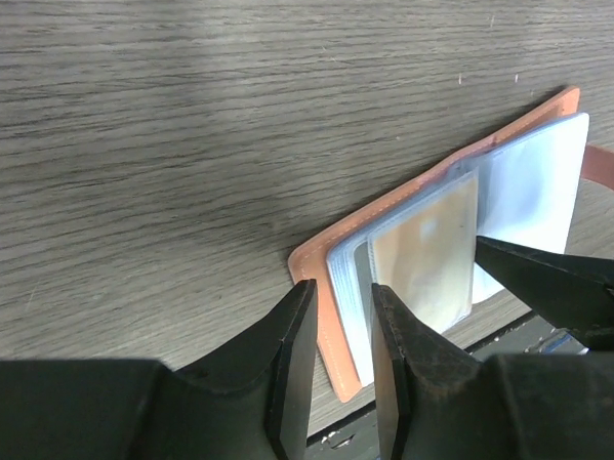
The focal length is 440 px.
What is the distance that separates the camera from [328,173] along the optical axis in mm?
149

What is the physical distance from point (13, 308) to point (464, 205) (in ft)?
0.503

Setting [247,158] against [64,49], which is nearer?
[64,49]

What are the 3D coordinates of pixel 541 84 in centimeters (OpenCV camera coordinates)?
(10.4, -6.5, 18.7)

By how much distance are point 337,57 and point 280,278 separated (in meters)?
0.077

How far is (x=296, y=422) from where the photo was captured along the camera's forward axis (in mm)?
92

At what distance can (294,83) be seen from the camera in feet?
0.418

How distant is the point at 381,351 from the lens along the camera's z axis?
0.094 meters

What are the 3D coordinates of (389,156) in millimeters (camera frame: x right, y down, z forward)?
(30, -27, 160)

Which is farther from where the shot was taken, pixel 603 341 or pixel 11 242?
pixel 603 341

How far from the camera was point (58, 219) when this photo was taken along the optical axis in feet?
0.372

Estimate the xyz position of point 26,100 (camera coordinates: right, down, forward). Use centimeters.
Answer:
(-5.9, -2.7, 9.9)

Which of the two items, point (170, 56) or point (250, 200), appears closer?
point (170, 56)

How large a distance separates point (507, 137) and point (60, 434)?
0.626 ft

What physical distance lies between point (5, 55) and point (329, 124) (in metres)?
0.082

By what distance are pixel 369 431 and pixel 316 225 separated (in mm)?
162

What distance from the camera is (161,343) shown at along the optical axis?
0.486 ft

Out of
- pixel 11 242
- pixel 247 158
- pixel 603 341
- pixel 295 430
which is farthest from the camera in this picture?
pixel 603 341

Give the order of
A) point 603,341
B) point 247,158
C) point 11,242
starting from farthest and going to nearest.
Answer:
point 603,341, point 247,158, point 11,242

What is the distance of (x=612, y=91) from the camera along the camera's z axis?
22.1 centimetres

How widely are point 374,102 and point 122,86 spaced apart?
0.076 m

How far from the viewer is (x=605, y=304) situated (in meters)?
0.168

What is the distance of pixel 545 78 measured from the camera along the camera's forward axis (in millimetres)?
186
